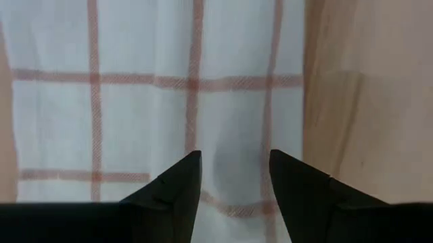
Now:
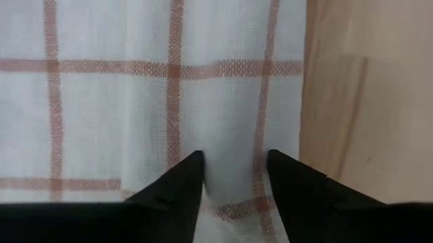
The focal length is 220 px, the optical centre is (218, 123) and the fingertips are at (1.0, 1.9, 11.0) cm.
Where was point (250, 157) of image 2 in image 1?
[256, 158]
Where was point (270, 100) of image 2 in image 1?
[274, 110]
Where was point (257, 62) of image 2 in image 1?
[261, 77]
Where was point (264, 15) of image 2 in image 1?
[267, 39]
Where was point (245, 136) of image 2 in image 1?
[251, 140]
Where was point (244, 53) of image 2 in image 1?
[250, 70]
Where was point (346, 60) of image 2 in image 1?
[344, 76]
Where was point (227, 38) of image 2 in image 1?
[237, 57]
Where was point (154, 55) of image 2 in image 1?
[177, 70]
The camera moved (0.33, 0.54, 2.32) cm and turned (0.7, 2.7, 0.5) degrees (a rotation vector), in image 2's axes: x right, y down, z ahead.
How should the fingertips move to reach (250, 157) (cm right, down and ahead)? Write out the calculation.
In image 1: (256, 158)
Lens distortion: small
Without the rotation = (256, 158) rotated by (-0.7, -2.7, -0.5) degrees = (246, 160)
Shift in x = 246 - 250 = -4 px, too small to triangulate
Estimated depth ~ 11.3 cm
Right of the camera = (x - centre x) * depth / focal length = (250 - 218) * 11.3 / 220 = 1.6 cm
Down from the camera = (y - centre y) * depth / focal length = (157 - 123) * 11.3 / 220 = 1.7 cm
From the fingertips = (right, down, depth) - fingertips = (1.6, 1.7, 11.3) - (1.0, 1.9, 11.0) = (0.6, -0.2, 0.3) cm
Would closing now pinch that exact spot? yes
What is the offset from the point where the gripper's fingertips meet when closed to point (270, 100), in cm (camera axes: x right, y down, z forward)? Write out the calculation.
In image 1: (274, 110)
Lens distortion: small
Without the rotation = (274, 110) rotated by (-0.7, -2.7, -0.5) degrees = (263, 112)
Shift in y = 112 - 100 = 12 px
Pixels from centre = 112 - 123 = -11 px
Depth = (focal length * move down - pixels from centre * move ahead) / shift = (220 * 0.54 - (-11) * 2.32) / 12 = (118.8 - (-25.52)) / 12 = 144.32 / 12 = 12.0 cm
Right of the camera = (x - centre x) * depth / focal length = (270 - 218) * 12.0 / 220 = 2.8 cm
Down from the camera = (y - centre y) * depth / focal length = (100 - 123) * 12.0 / 220 = -1.3 cm
From the fingertips = (right, down, depth) - fingertips = (2.8, -1.3, 12.0) - (1.0, 1.9, 11.0) = (1.8, -3.2, 1.0) cm
Would closing now pinch that exact spot? no
